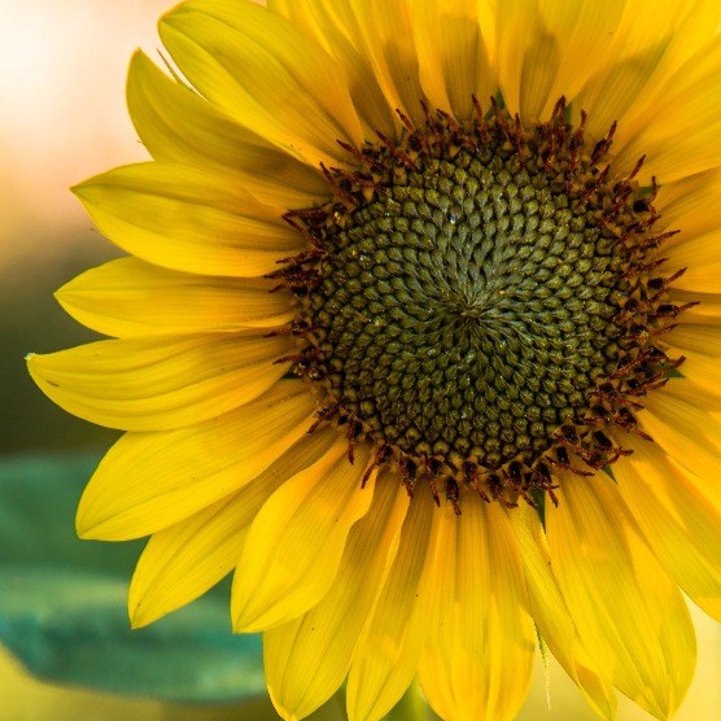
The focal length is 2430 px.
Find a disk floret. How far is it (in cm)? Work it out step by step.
Location: (483, 300)
Endpoints: (405, 122), (555, 484)
Size in pixels = √((555 - 405)² + (484 - 122)²) = 392 px
Real size ≈ 4.6 cm
Distance from the camera = focal length · real size / size in pixels = 2430 · 4.6 / 392 = 28.5 cm
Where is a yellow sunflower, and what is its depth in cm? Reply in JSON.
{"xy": [497, 297], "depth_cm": 28.5}
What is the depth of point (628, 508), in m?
0.279
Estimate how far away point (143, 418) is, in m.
0.266
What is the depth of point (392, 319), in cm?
28.4
